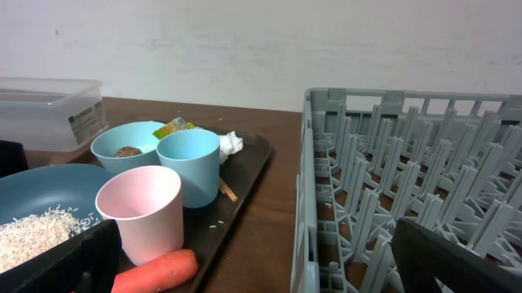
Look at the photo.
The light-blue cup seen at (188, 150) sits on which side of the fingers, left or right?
left
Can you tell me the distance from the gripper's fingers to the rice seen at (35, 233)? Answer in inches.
approximately 13.3 inches
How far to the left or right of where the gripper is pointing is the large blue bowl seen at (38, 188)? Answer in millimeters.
295 millimeters left
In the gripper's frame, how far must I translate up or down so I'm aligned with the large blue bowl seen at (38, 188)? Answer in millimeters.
127 millimeters down
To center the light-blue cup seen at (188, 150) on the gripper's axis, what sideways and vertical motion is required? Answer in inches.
3.8 inches left, 3.3 inches down
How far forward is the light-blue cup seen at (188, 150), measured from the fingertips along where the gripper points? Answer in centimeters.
approximately 24.9 centimeters
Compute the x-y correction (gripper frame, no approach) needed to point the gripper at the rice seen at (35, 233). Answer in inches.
10.2 inches left, 5.8 inches down
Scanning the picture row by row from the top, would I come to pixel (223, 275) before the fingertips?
no
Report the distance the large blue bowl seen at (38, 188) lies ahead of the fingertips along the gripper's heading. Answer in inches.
approximately 8.7 inches
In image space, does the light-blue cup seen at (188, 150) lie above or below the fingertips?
above
